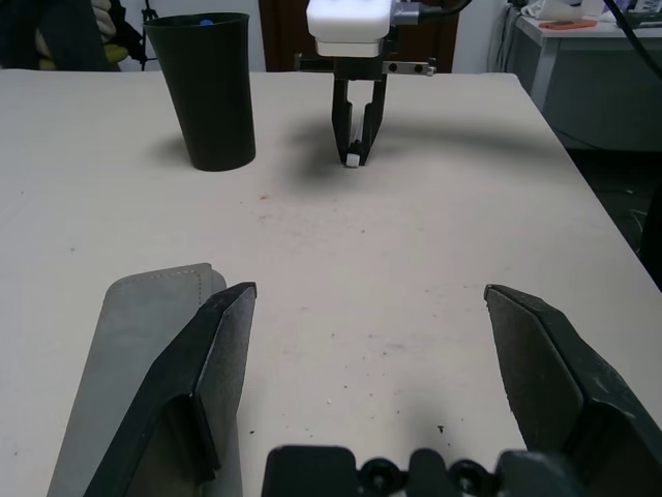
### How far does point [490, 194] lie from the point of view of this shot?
roughly 11.8in

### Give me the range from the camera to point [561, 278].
roughly 8.7in

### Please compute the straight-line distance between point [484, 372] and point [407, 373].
roughly 1.3in

